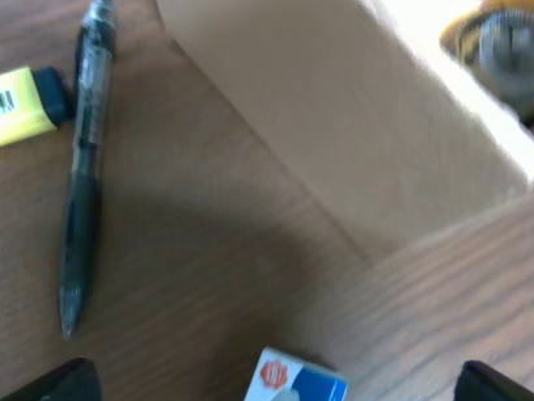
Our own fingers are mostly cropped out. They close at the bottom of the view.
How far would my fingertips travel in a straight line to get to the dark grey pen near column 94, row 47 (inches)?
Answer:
6.0
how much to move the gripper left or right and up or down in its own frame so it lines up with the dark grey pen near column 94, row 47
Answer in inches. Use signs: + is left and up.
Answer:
[2.9, 2.5]
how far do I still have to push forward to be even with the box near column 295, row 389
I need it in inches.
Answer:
1.2
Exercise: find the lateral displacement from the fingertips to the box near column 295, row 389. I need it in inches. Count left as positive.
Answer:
-0.3
